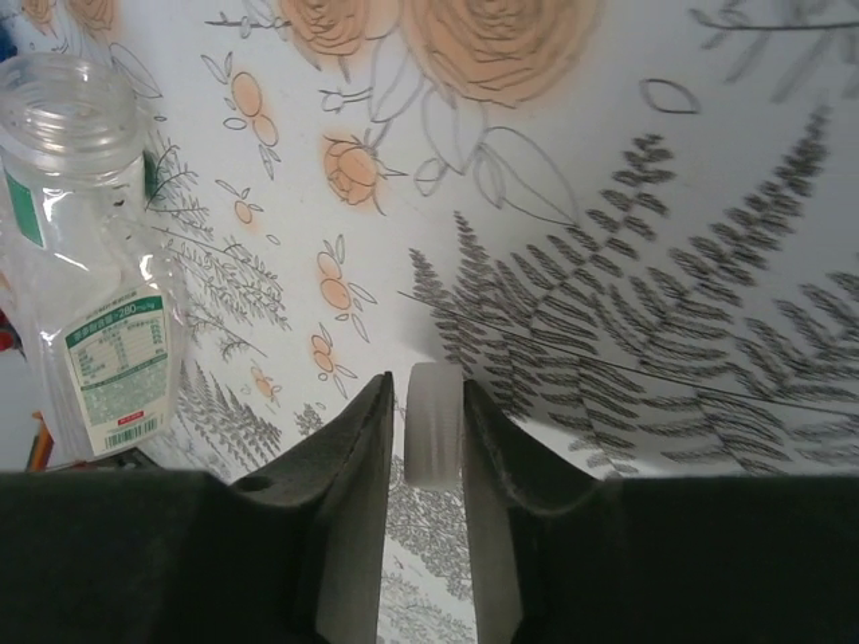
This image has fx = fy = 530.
[request] In standard image pixel coordinates, would the check x(the translucent white cap at column 67, row 108) < x(the small white round plastic cap at column 434, row 401) pass? Answer in JSON.
[reply] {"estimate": "yes"}
[request] Suppose someone nudged the translucent white cap at column 67, row 108 closer to the gripper. In the camera's view, would it shift left or right? Answer in JSON.
[reply] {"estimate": "right"}
